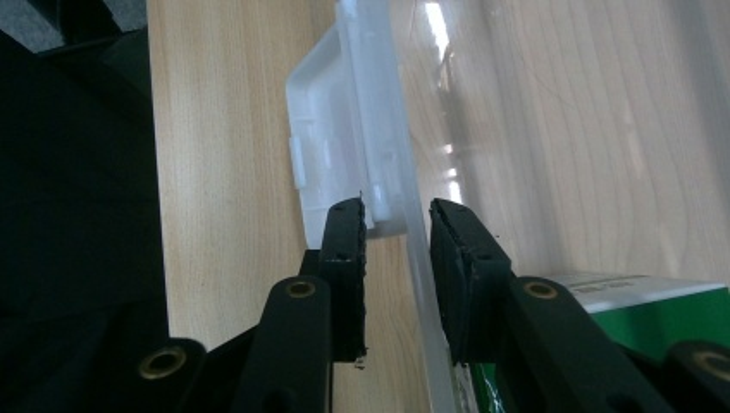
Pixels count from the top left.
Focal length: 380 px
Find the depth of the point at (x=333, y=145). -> The camera sees the point at (x=333, y=145) at a depth of 5.0 inches.
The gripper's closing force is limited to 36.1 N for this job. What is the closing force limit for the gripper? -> The gripper's closing force is limited to 36.1 N.
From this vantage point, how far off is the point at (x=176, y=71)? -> Looking through the camera, the point at (x=176, y=71) is about 8.0 inches away.
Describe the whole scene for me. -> A black two-finger gripper reaches over a light wood-grain table, with the edge of a clear plastic bin or sheet running between its fingers. A translucent white plastic container lies ahead of it, and a green and white box is at the lower right. Dark fabric fills the left side of the view.
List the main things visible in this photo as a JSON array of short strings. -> ["black gripper fingers", "translucent white plastic container", "clear plastic wall or bin edge", "green and white box", "light wood-grain table", "dark fabric"]
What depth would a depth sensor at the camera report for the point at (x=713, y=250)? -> The depth of the point at (x=713, y=250) is 7.2 inches.
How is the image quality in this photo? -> The image is slightly soft and grainy, with bright glare on the shiny surface near the top.
